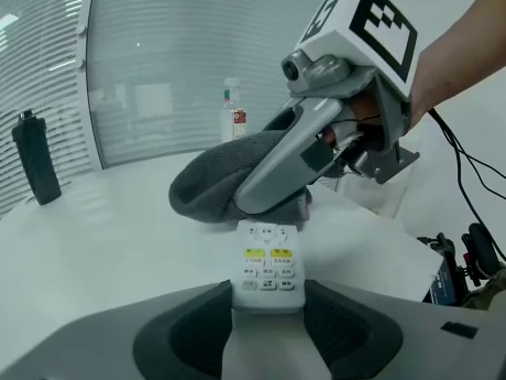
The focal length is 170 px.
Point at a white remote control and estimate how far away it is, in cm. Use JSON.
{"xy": [268, 269], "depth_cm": 10.2}
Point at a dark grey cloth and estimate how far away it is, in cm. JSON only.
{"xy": [205, 184], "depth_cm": 12.3}
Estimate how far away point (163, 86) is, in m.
0.382
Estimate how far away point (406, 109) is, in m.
0.084
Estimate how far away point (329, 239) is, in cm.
15.9
